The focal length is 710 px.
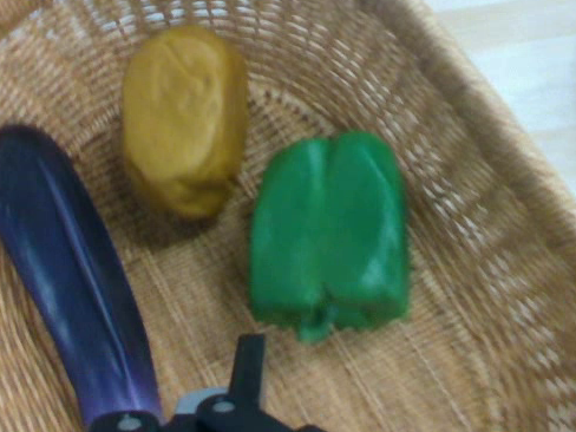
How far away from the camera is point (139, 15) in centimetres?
34.7

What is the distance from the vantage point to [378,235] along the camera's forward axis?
0.270 meters

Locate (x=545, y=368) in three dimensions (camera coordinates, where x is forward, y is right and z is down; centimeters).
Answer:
(29.8, 10.8, 6.4)

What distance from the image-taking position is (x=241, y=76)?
0.331 m

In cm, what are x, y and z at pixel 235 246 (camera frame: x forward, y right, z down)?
(34.4, -2.5, 1.5)

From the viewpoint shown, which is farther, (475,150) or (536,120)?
(536,120)

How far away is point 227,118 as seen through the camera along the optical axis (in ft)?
1.014

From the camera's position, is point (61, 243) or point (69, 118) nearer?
point (61, 243)

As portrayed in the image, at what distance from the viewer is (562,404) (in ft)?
0.959

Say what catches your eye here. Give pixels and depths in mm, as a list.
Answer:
- orange pepper [184,116]: 301 mm
- purple eggplant [65,269]: 314 mm
- green bell pepper [331,235]: 274 mm

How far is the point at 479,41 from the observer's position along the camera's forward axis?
360mm

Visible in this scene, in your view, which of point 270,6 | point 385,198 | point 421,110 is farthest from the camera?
point 270,6

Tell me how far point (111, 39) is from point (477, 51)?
181mm

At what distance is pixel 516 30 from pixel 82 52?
8.43 inches

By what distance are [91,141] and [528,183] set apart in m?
0.214

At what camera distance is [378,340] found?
1.064 ft

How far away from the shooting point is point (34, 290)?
12.36 inches

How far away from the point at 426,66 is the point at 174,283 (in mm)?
154
